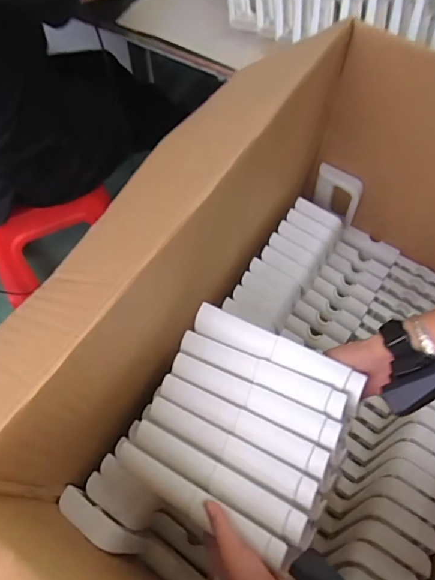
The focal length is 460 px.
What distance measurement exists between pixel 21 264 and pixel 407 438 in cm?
86.3

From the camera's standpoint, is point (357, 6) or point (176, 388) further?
point (357, 6)

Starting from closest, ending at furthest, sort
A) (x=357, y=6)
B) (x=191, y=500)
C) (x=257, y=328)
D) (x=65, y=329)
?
1. (x=65, y=329)
2. (x=191, y=500)
3. (x=257, y=328)
4. (x=357, y=6)

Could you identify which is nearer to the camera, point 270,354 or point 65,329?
point 65,329

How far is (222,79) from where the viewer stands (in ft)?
2.704

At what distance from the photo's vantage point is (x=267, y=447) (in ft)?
1.539

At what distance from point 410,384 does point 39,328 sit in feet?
1.199

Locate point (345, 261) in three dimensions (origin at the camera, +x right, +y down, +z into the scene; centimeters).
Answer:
(24.5, -5.3, 87.6)

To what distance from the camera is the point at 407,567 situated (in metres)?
0.541

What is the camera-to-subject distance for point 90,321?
40.4 centimetres

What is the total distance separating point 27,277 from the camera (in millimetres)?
1068

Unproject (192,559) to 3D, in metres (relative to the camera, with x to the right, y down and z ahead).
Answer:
(-0.036, 0.383, 0.647)

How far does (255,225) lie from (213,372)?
0.951 ft

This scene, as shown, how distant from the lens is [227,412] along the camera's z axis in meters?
0.500

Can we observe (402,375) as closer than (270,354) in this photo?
Yes

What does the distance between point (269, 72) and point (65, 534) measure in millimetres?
636

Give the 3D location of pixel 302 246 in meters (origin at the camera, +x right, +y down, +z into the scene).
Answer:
(0.138, -0.070, 0.747)

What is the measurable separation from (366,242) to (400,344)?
0.462 m

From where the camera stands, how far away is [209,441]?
1.608ft

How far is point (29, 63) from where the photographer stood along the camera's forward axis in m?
0.780

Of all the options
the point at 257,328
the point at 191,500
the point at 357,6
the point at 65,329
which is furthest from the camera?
the point at 357,6

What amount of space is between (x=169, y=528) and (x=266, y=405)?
303mm

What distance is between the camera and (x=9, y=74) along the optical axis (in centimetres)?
76.8
